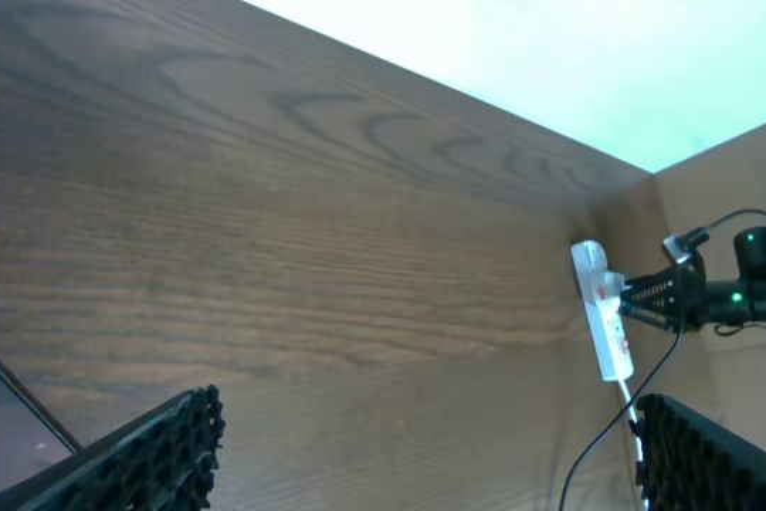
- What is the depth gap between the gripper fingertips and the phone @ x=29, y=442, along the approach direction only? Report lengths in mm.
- Approx. 106 mm.
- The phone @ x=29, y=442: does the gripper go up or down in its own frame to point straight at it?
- In the gripper's own frame, the vertical direction toward the phone @ x=29, y=442 is down.
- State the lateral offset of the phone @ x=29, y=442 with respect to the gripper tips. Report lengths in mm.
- 222 mm left to line up with the phone @ x=29, y=442.
